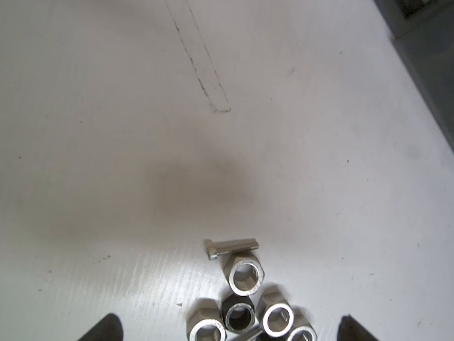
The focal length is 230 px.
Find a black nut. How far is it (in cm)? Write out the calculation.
Pixel: (239, 313)
Endpoints: (222, 315), (254, 311)
Span in the image = √((254 - 222)² + (315 - 311)²) = 32 px
Physical span ≈ 2.2 cm
Distance = focal length · physical span / span in the image = 230 · 2.2 / 32 = 15.8 cm
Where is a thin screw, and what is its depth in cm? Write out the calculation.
Pixel: (221, 248)
Endpoints: (207, 253), (255, 240)
Span in the image = √((255 - 207)² + (253 - 240)²) = 50 px
Physical span ≈ 3.5 cm
Distance = focal length · physical span / span in the image = 230 · 3.5 / 50 = 16.1 cm
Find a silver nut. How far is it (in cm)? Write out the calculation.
Pixel: (205, 327)
Endpoints: (187, 337), (224, 326)
Span in the image = √((224 - 187)² + (337 - 326)²) = 39 px
Physical span ≈ 2.3 cm
Distance = focal length · physical span / span in the image = 230 · 2.3 / 39 = 13.6 cm
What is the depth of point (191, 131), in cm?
13.9
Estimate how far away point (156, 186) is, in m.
0.14
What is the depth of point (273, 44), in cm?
14.5
